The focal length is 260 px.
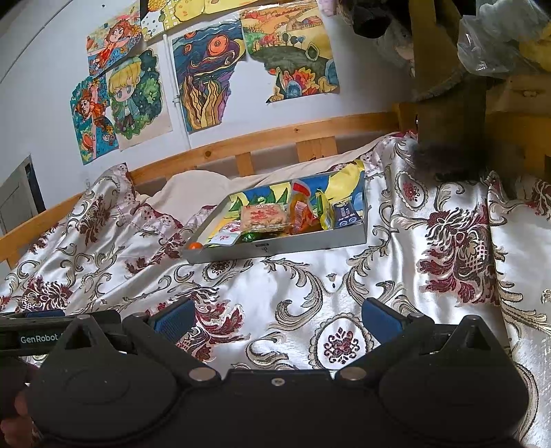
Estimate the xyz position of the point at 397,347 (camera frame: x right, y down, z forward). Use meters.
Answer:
(0.036, 0.033, 0.067)

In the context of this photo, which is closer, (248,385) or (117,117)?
(248,385)

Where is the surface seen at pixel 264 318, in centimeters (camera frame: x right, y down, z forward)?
(-1.7, 9.5, 29.7)

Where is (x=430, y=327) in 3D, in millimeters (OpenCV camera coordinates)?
(54, 32, 76)

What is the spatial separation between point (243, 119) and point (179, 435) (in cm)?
83.8

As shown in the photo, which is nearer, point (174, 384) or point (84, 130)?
point (174, 384)

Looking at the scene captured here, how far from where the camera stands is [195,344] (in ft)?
0.908

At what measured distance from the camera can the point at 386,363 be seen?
6.0cm

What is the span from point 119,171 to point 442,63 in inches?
35.96

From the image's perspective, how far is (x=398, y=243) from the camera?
33.2 cm

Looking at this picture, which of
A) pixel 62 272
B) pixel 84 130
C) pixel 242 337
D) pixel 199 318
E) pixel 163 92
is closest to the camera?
pixel 242 337

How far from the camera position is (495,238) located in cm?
20.2

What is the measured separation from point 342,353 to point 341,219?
0.711ft

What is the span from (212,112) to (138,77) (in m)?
0.344

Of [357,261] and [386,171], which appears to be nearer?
[357,261]

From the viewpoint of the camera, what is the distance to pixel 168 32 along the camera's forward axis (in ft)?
2.043

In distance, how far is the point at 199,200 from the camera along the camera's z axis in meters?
0.692

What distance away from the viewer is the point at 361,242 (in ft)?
1.205

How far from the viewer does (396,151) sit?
0.440 meters

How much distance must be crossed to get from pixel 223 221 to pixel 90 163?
761 millimetres

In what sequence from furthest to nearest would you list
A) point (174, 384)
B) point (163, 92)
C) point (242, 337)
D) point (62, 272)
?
1. point (163, 92)
2. point (62, 272)
3. point (242, 337)
4. point (174, 384)

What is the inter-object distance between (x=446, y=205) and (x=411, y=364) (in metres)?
0.364

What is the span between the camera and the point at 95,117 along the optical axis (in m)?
0.767
